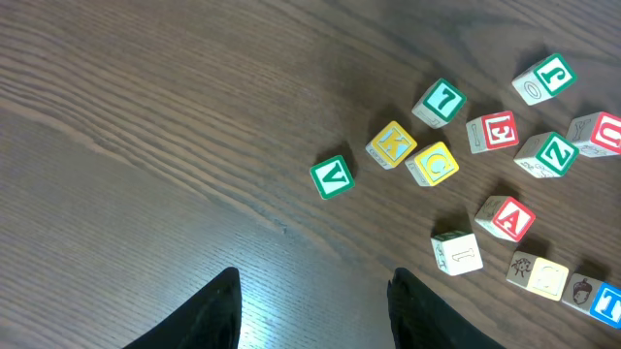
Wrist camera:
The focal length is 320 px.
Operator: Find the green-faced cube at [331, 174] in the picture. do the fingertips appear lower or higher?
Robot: The fingertips are lower in the picture.
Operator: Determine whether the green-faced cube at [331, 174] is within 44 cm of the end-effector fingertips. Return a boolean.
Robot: true
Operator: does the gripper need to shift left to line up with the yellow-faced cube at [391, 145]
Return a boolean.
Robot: false
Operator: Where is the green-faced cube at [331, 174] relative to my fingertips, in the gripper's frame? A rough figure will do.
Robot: In the end effector's own frame, reaching the green-faced cube at [331, 174] takes a move of 1 in to the right, 2 in down and 7 in forward.
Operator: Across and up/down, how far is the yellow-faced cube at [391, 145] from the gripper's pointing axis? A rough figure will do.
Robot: Go 3 in to the right and 1 in down.
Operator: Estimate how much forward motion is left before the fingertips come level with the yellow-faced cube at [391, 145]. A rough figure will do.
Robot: 7 in ahead.
